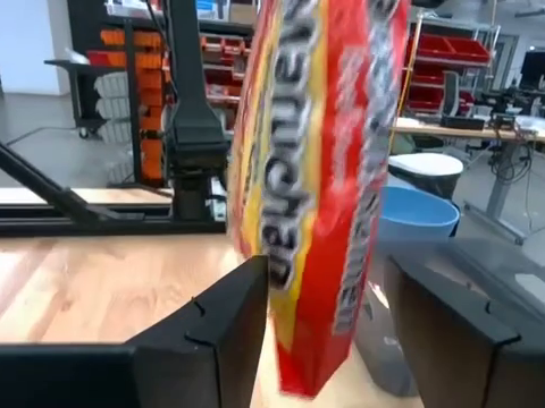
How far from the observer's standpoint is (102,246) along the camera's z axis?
49.6cm

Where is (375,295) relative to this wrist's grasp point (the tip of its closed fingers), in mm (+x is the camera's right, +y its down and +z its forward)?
(72, 59, 199)

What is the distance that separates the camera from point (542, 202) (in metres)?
3.261

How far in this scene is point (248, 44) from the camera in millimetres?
1987

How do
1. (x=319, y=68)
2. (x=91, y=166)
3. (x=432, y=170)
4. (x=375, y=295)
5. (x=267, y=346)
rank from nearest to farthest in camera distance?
1. (x=319, y=68)
2. (x=375, y=295)
3. (x=267, y=346)
4. (x=432, y=170)
5. (x=91, y=166)

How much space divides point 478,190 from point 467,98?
129.5 centimetres

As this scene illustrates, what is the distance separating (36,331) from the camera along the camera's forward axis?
34.8 cm

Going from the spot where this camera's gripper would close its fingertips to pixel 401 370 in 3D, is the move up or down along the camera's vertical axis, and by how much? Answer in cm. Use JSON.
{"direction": "down", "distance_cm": 11.6}

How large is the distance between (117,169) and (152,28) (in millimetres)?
996

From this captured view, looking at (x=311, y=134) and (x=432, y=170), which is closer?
(x=311, y=134)

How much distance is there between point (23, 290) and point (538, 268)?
0.537 metres

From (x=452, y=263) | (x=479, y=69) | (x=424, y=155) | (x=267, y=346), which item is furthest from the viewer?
(x=479, y=69)

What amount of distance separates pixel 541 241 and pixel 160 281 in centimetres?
290.5

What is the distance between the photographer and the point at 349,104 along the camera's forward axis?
0.081 metres

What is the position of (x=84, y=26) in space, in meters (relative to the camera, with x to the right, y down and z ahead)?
(-1.805, -1.714, 3.599)

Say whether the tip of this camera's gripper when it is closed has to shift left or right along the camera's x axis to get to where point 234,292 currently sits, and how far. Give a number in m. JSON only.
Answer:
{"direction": "left", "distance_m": 0.024}

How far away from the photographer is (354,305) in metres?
0.093

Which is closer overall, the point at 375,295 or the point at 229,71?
the point at 375,295

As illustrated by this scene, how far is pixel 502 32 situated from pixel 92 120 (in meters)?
5.051

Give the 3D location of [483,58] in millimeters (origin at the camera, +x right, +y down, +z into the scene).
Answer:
(2623, -1816, 4398)

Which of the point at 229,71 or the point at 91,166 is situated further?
the point at 91,166

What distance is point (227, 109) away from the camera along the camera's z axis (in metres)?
2.107

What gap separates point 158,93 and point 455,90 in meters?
3.143

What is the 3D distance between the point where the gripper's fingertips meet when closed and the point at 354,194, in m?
0.032

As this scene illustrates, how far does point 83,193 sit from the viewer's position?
637 millimetres

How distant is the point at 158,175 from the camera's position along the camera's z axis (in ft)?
8.436

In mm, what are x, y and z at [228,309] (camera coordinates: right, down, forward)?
(-8, 20, 70)
